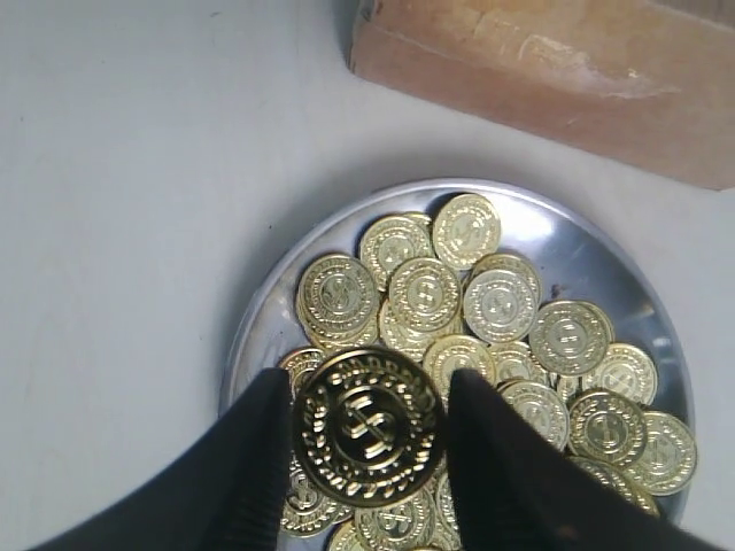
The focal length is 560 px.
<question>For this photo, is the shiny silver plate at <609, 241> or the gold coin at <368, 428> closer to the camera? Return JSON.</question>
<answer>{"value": "gold coin"}</answer>
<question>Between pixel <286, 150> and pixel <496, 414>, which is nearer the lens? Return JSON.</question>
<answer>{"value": "pixel <496, 414>"}</answer>
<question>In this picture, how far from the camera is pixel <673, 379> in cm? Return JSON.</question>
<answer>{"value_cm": 25.8}</answer>
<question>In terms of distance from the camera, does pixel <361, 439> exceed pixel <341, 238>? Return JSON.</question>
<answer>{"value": false}</answer>
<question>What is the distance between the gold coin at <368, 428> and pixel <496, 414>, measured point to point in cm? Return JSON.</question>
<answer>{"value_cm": 3.2}</answer>
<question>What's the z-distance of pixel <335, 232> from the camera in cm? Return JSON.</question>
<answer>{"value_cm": 25.0}</answer>
